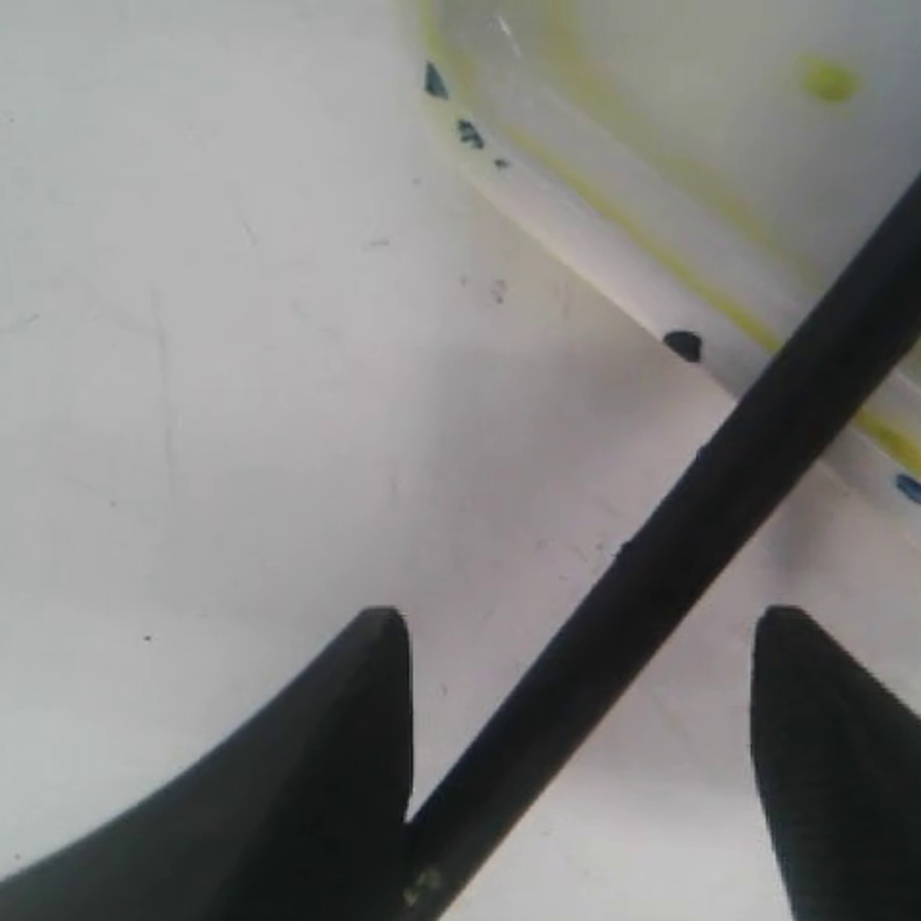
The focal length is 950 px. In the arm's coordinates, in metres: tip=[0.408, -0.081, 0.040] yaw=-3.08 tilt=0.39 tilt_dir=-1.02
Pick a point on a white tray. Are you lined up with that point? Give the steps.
White tray: pixel (708, 154)
Where the gripper would land: (582, 675)
Error right in the picture ≈ 0.015 m
Error up in the picture ≈ 0.069 m
Picture right, in the arm's axes = (cos(yaw), sin(yaw)) = (cos(-3.08), sin(-3.08)) = (-0.998, -0.062)
Picture up, in the arm's axes = (-sin(yaw), cos(yaw)) = (0.062, -0.998)
Move = error right × picture right + error up × picture up = 0.015 × (-0.998, -0.062) + 0.069 × (0.062, -0.998) = (-0.011, -0.070) m
New position = tip + move = (0.408, -0.081) + (-0.011, -0.070) = (0.397, -0.151) m
Distance to move = √((-0.011)² + (-0.070)²) = 0.071 m
Lined up (within 0.02 m)? 0.071 ≥ 0.02, so no
